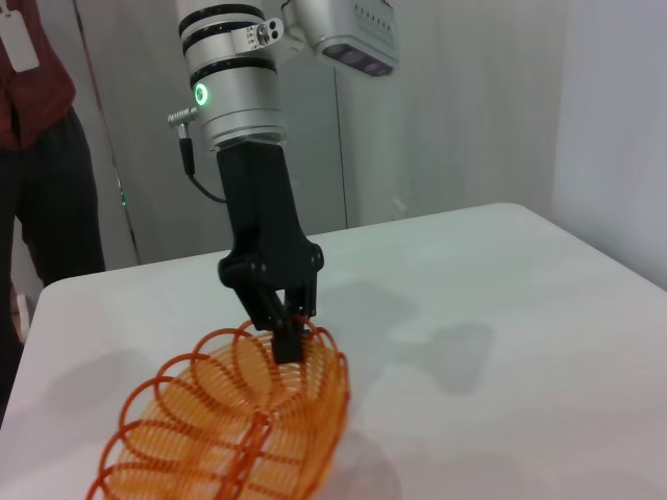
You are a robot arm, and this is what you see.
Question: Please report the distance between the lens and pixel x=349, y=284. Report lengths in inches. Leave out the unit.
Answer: 26.9

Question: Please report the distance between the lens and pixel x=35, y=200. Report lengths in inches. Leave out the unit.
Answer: 49.4

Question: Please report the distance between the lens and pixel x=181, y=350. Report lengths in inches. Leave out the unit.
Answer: 22.9

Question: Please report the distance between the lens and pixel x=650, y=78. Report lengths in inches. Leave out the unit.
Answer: 25.1

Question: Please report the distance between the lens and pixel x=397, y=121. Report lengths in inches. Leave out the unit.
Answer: 62.6

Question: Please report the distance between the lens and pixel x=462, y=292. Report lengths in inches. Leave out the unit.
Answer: 25.9

